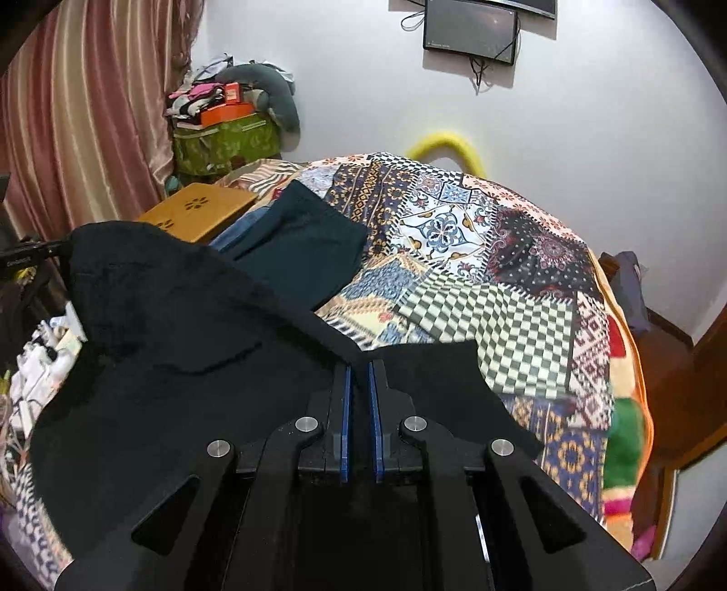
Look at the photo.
Query: What's the z-distance of the patchwork bedspread at (478,254) from the camera?
Result: 0.485 m
Query: Length of the straight line joining the spot at pixel (361,191) and the patchwork bedspread at (478,254)?
Result: 0.277 m
Query: Depth of the spot at pixel (384,181) from the viewer?
Result: 0.578 m
